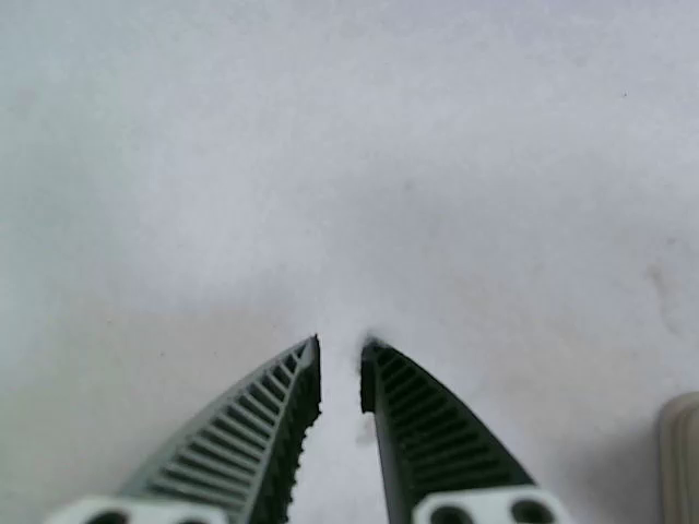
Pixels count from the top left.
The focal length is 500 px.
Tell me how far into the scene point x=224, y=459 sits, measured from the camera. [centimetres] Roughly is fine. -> 9 cm
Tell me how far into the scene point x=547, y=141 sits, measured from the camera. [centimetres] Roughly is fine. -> 19 cm
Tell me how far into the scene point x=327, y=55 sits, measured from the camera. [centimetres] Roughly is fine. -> 20 cm
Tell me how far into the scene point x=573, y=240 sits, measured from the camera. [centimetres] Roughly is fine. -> 18 cm
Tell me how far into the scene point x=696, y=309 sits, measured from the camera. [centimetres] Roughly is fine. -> 18 cm
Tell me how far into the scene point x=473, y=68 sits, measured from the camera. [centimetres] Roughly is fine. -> 20 cm
